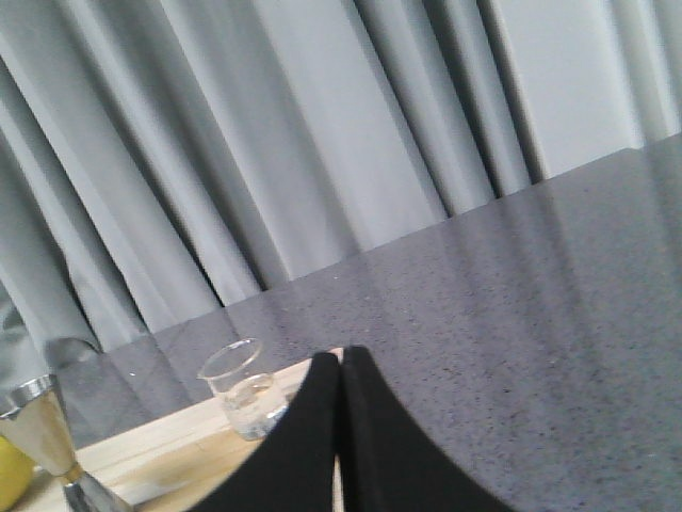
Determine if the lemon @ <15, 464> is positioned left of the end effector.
Yes
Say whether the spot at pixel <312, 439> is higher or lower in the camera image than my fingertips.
Lower
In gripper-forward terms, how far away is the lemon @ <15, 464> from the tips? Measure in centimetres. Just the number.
24.8
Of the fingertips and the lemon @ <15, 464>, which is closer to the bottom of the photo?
The lemon @ <15, 464>
